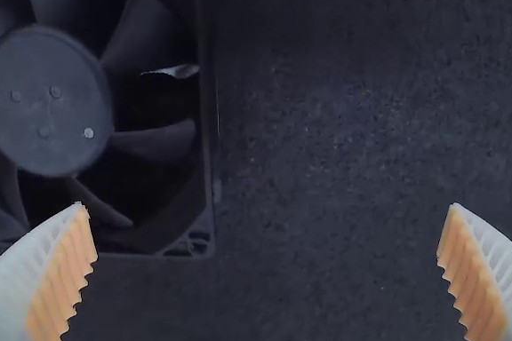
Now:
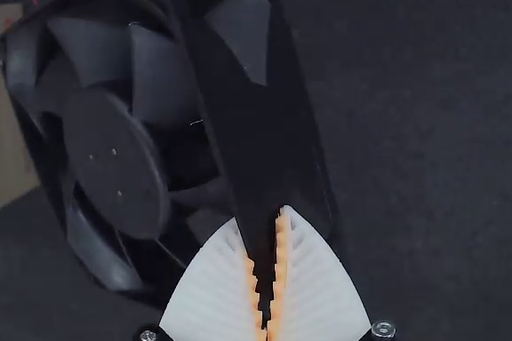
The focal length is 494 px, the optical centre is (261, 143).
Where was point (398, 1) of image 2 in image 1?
out of view
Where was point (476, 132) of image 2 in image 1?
[368, 200]
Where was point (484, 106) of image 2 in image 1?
[389, 163]
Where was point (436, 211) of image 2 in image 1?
[291, 294]
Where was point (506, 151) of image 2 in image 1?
[411, 226]
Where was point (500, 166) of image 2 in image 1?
[397, 245]
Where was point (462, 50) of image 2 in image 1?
[368, 74]
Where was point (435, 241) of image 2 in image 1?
[286, 324]
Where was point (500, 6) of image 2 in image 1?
[451, 8]
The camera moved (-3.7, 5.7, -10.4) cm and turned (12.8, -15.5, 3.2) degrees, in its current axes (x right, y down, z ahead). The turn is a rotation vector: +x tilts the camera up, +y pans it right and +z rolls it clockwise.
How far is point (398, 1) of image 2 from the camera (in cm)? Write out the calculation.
In image 1: out of view, so can't triangulate
Depth by eye ≈ 23.9 cm
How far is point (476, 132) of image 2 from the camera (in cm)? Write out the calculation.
In image 1: (368, 200)
Lens distortion: too large to triangulate
Depth by eye ≈ 24.6 cm
